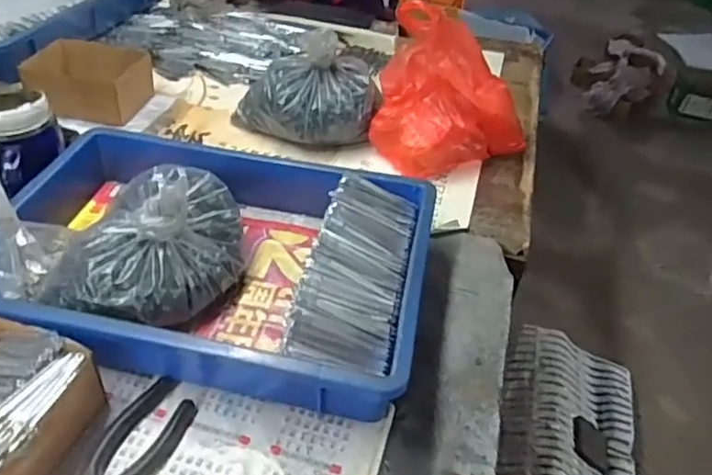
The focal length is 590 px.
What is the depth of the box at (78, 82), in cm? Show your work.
Opposite edges: (19, 70), (154, 92)
Actual span: about 20.5 cm
Span in the image = sqrt((154 - 19)^2 + (92 - 70)^2) = 137 px
Distance = focal length * actual span / span in the image = 590 * 20.5 / 137 = 88.3 cm
